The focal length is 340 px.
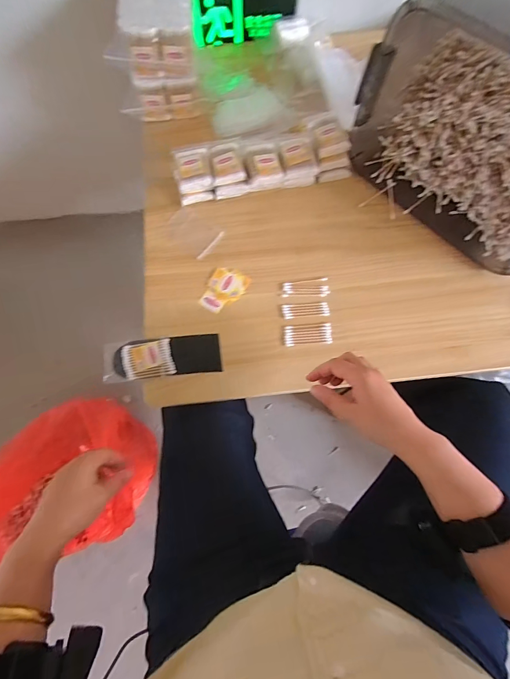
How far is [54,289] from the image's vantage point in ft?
4.86

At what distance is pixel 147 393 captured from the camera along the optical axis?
0.52 meters

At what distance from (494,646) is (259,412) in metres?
0.69

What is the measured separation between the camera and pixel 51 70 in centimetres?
137.2

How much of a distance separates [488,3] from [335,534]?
93.7 centimetres

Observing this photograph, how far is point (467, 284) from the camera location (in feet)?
1.81

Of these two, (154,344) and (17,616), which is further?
(154,344)

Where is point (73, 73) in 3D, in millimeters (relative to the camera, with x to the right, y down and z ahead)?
(-768, -1123, 1421)

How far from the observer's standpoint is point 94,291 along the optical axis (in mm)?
1608

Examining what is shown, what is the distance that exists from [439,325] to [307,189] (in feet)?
1.10

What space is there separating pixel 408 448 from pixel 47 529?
37.3 centimetres

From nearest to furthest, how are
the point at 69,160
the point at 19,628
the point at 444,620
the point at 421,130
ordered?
the point at 19,628 → the point at 444,620 → the point at 421,130 → the point at 69,160

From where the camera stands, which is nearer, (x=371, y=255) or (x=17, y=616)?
(x=17, y=616)

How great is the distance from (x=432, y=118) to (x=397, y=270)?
0.805 feet

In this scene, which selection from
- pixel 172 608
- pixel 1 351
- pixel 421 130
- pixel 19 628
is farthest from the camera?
pixel 1 351

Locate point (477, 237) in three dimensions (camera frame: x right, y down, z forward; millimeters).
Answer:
(373, -171, 569)

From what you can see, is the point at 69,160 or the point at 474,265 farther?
the point at 69,160

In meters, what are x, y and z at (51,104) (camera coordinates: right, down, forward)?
(-0.875, -1.008, 1.442)

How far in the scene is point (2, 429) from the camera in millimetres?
1192

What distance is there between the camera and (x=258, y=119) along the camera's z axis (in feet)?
2.14

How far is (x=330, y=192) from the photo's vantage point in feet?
2.04

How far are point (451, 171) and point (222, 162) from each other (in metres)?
0.39

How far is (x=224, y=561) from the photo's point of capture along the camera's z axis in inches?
18.14
